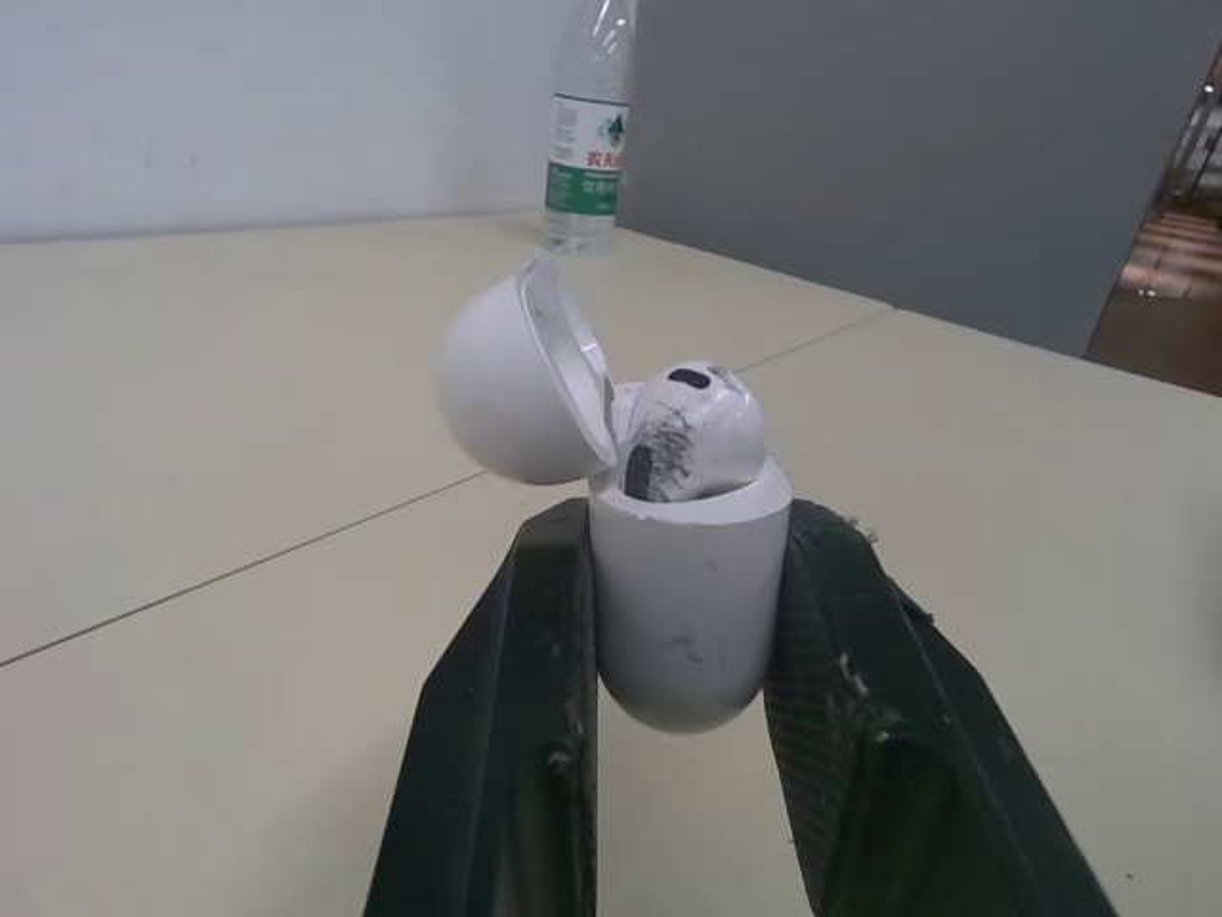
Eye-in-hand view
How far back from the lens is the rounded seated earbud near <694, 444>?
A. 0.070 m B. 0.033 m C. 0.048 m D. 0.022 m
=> A
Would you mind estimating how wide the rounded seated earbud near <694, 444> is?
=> 0.013 m
